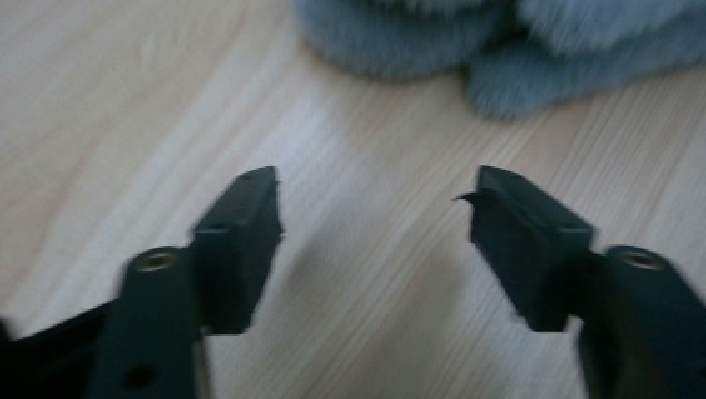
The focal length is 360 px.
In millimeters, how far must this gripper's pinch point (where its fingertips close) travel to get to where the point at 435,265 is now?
25

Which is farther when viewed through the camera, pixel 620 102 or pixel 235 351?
pixel 620 102

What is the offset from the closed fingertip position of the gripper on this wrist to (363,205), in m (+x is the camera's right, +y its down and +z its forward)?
(-0.006, 0.000, 0.012)

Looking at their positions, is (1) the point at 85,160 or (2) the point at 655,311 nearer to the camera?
(2) the point at 655,311

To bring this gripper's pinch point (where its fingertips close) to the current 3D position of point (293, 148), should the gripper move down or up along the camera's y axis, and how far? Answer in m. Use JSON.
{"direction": "up", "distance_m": 0.021}

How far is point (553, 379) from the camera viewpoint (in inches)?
4.02

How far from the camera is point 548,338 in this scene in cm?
10.6

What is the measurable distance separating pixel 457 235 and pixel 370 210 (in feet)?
0.098

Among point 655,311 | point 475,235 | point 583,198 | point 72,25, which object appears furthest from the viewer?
point 72,25

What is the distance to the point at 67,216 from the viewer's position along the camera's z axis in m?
0.124

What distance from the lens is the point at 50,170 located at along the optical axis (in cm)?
13.1

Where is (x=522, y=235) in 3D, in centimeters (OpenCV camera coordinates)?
(3.6, 0.8, 7.7)

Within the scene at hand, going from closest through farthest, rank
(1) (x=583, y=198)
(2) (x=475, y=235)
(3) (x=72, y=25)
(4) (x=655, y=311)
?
1. (4) (x=655, y=311)
2. (2) (x=475, y=235)
3. (1) (x=583, y=198)
4. (3) (x=72, y=25)

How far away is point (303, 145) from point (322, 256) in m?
0.042

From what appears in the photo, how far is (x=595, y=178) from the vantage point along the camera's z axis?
12.6 centimetres

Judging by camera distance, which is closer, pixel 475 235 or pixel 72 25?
pixel 475 235

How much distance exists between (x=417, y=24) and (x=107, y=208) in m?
0.126

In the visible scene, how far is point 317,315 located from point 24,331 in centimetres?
9.0

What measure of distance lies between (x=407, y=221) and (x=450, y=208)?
0.051 feet

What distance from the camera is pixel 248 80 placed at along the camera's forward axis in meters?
0.145

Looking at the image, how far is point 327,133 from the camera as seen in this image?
135 millimetres

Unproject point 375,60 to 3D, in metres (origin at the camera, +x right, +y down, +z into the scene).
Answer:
(0.008, -0.052, 0.135)

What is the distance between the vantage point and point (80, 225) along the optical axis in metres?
0.123

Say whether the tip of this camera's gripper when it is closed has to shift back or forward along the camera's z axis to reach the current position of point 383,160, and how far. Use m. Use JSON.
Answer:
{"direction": "forward", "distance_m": 0.018}

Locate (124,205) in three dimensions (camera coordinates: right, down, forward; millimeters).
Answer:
(-80, 2, 125)

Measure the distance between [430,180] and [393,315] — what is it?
4.7 cm

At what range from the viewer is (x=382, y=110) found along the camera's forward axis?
0.453 feet
